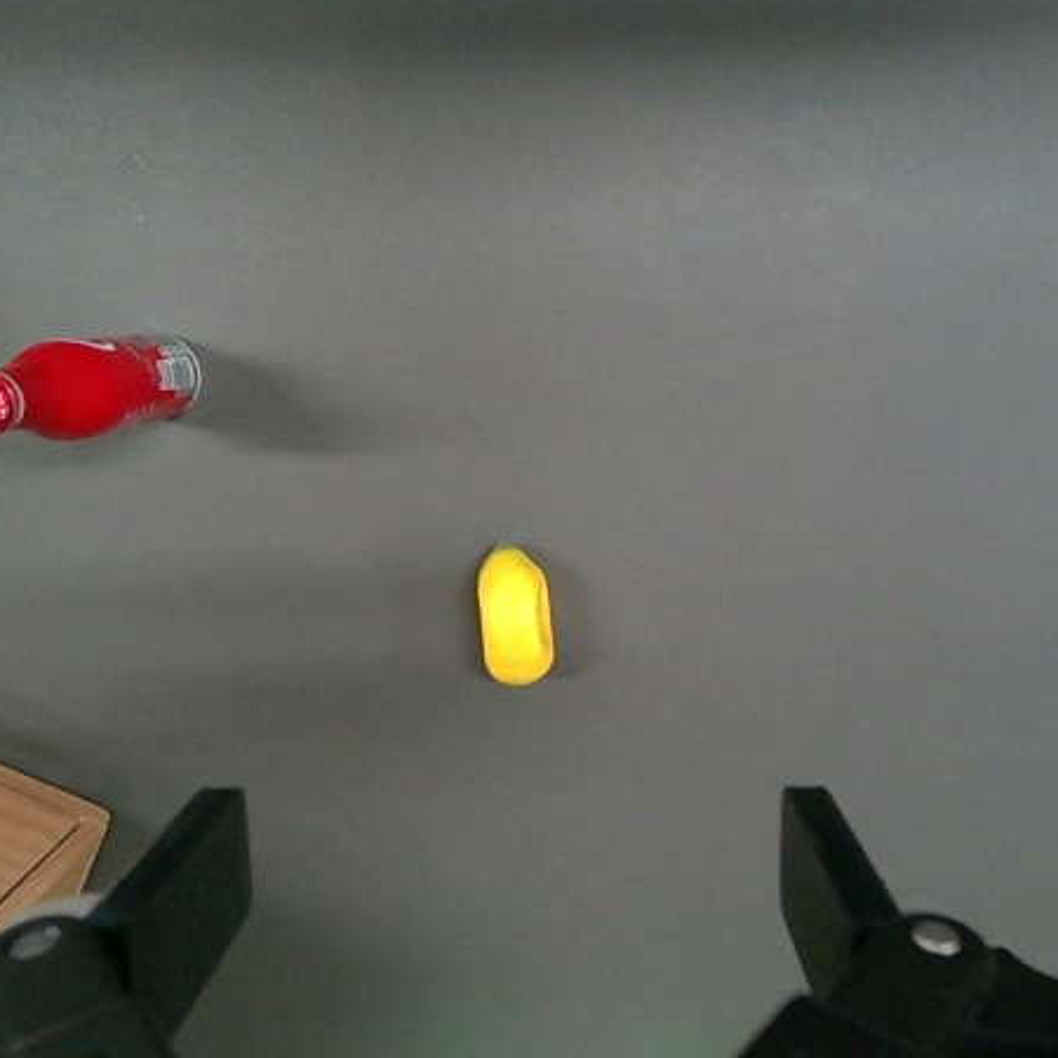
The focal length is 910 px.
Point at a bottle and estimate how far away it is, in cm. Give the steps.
Position in the image: (67, 389)
Edge pixels: (65, 339), (68, 438)
Size in pixels = √((68 - 65)² + (438 - 339)²) = 99 px
Real size ≈ 5.0 cm
Distance from the camera = focal length · real size / size in pixels = 910 · 5.0 / 99 = 46.0 cm
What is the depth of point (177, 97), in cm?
52.7
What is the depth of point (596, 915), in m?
0.630
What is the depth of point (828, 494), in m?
0.571
